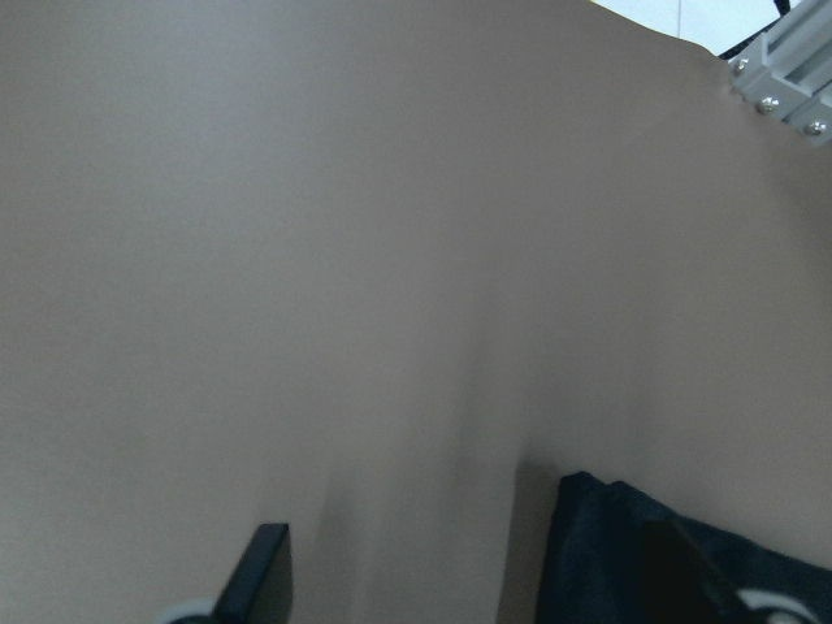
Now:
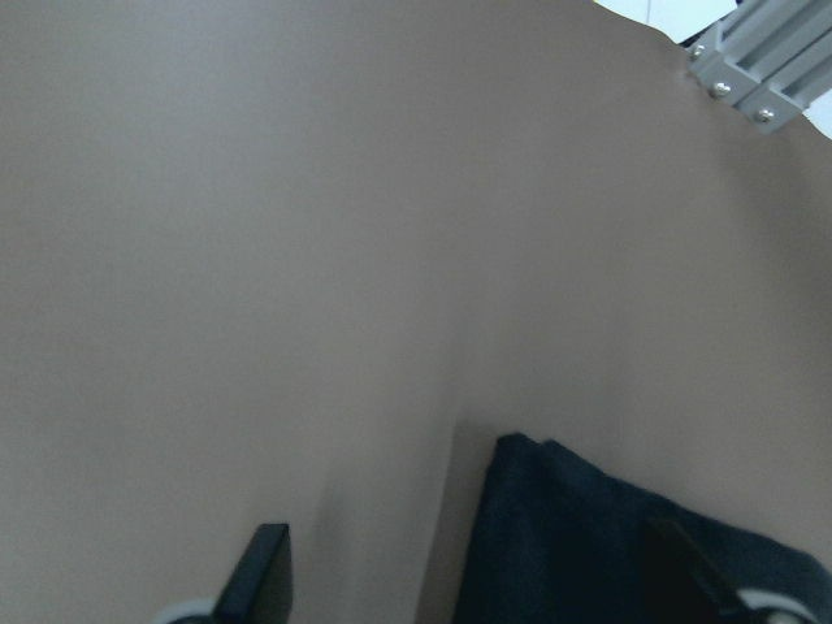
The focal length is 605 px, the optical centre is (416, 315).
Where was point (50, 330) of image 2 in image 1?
[74, 370]
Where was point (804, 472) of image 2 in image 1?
out of view
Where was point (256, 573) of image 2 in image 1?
on the gripper
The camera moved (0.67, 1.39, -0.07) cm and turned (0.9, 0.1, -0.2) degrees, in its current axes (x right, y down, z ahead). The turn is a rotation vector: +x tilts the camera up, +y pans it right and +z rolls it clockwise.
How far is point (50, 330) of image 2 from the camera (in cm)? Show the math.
Match in image 1: (74, 370)
Lens distortion: small
Without the rotation = (74, 370) rotated by (-0.9, -0.1, 0.2) degrees = (72, 378)
Shift in y = 378 - 330 = 48 px
Pixels from centre = 378 - 315 = 63 px
Depth = (focal length * move down - pixels from centre * move ahead) / shift = (605 * 1.39 - 63 * (-0.07)) / 48 = (840.95 - (-4.41)) / 48 = 845.36 / 48 = 17.6 cm
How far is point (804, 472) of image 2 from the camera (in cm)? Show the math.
Match in image 1: out of view, so can't triangulate
Estimated depth ≈ 24.8 cm
